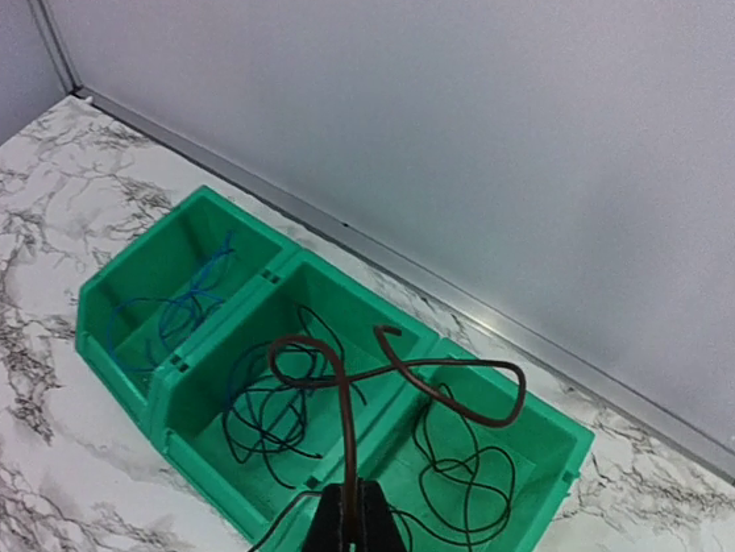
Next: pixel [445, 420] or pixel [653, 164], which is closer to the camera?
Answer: Pixel [653, 164] is the nearer one.
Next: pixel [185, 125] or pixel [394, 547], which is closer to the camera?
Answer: Pixel [394, 547] is the nearer one.
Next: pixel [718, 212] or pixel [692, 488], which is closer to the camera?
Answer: Pixel [718, 212] is the nearer one.
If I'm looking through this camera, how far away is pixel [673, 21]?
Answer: The camera is 0.159 m from pixel [673, 21].
